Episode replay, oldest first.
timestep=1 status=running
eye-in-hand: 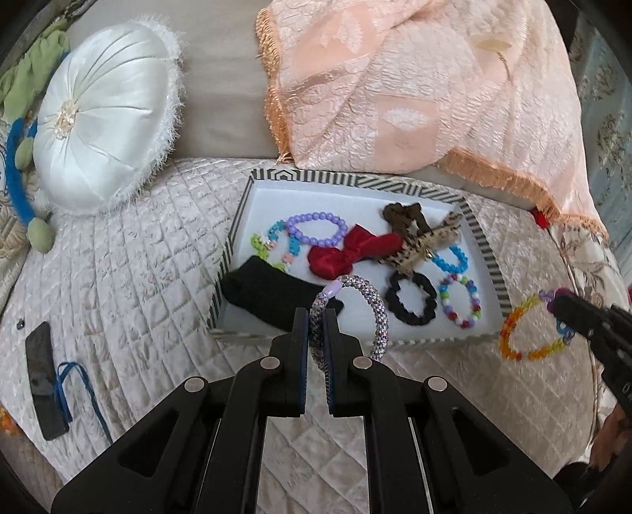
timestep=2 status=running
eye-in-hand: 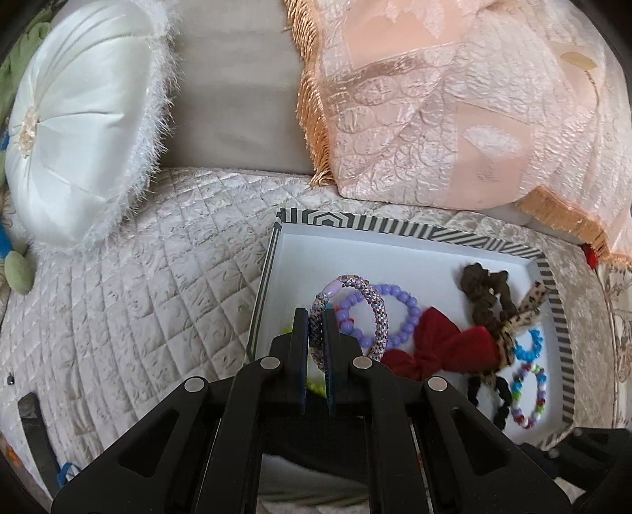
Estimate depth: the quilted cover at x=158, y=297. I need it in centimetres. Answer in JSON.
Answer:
{"answer_cm": 20.0}
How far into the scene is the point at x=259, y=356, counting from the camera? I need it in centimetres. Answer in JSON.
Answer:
{"answer_cm": 15.9}
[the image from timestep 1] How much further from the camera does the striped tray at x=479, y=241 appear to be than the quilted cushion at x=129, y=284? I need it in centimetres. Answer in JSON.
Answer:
{"answer_cm": 5.5}
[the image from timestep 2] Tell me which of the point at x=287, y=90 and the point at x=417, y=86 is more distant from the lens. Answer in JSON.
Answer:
{"answer": "point at x=287, y=90"}
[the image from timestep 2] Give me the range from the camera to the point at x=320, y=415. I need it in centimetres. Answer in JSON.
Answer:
{"answer_cm": 13.0}
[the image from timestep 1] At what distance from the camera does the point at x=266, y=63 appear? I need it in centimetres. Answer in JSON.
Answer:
{"answer_cm": 29.6}
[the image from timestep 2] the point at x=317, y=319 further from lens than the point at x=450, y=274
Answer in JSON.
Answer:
{"answer": false}
